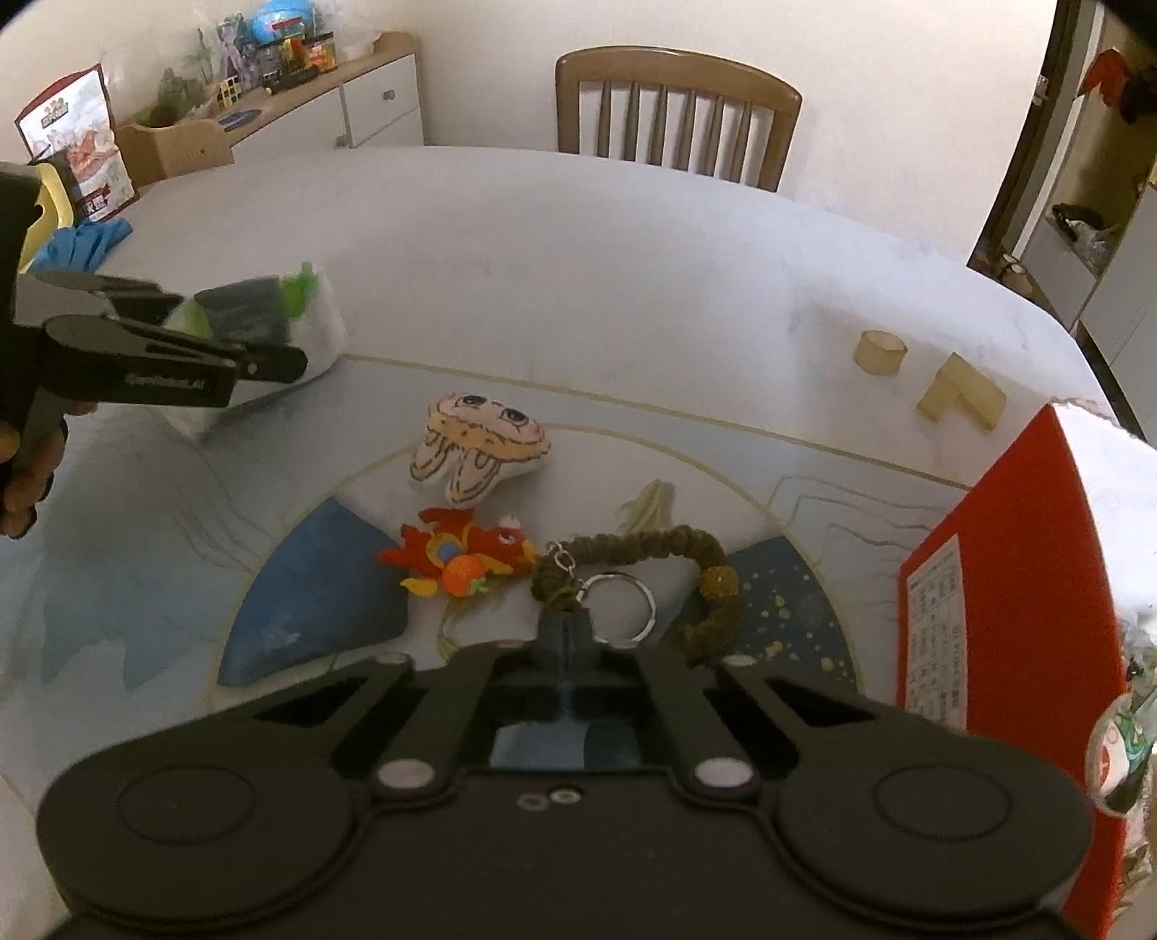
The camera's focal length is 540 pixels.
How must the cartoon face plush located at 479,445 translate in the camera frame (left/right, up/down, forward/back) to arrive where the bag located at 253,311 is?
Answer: left by 12.6 cm; up by 7.4 cm; forward by 2.8 cm
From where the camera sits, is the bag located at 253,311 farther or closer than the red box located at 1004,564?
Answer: farther
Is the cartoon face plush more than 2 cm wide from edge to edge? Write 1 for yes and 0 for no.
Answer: 1
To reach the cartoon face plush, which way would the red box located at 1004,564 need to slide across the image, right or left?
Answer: left
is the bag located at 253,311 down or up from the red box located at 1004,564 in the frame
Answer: up
